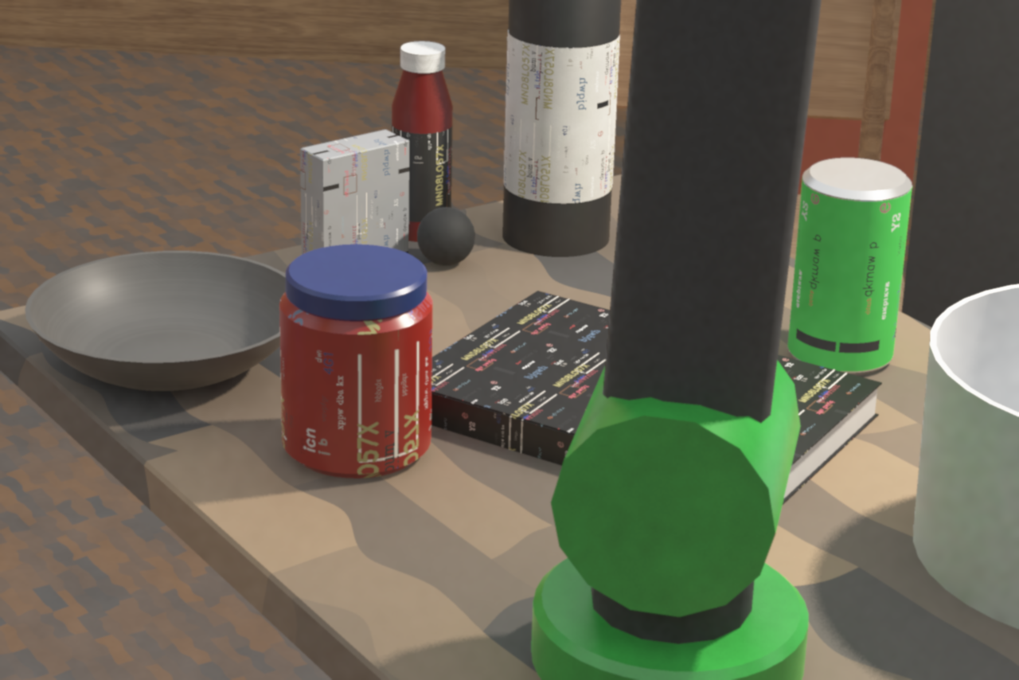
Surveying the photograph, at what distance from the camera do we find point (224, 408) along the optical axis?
4.281 ft

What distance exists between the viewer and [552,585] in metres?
1.063

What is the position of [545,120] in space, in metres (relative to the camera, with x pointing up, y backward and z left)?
(0.148, -1.492, -0.024)

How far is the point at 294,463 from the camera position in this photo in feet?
4.083

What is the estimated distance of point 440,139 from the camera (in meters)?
1.523

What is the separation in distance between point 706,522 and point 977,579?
0.211 metres

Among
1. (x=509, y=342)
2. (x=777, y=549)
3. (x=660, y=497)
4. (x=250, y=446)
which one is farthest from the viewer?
(x=509, y=342)

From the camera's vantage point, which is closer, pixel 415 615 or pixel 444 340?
pixel 415 615

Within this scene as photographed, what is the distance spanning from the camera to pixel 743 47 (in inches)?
35.39

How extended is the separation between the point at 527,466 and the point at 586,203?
1.052 ft

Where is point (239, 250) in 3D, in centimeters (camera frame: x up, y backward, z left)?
(15.4, -381.0, 46.6)

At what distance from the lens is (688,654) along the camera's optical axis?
1011mm

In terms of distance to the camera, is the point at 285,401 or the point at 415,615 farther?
the point at 285,401

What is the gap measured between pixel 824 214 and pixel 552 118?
0.239 m

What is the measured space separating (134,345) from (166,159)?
9.490ft

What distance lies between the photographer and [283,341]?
47.98 inches

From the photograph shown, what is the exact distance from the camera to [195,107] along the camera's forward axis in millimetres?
4492
